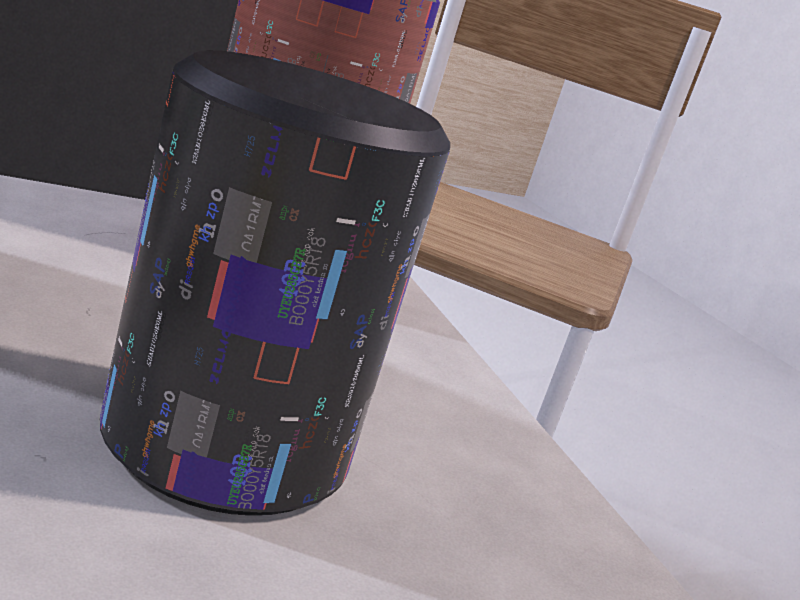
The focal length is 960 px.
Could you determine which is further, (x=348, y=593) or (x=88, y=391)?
(x=88, y=391)

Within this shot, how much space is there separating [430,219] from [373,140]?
1175mm

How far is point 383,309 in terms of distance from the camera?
25.0 cm

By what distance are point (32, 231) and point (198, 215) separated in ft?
0.66

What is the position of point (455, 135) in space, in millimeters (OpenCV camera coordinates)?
(220, -652, 3815)

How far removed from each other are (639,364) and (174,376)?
2379 mm

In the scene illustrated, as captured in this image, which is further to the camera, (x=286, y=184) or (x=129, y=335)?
(x=129, y=335)

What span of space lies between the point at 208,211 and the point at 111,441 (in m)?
0.07

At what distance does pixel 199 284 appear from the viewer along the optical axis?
233 mm

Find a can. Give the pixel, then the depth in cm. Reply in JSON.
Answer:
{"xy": [265, 281], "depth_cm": 22.9}

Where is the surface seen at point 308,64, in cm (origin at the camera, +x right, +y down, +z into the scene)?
(-3.7, -9.4, 38.5)

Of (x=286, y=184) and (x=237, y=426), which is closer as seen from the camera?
(x=286, y=184)

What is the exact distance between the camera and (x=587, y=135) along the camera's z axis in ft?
12.42

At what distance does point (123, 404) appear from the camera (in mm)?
254

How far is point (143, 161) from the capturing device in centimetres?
83.3

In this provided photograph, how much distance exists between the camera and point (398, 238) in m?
0.24

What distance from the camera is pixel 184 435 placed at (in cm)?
24.5

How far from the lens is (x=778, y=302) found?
2.97 meters
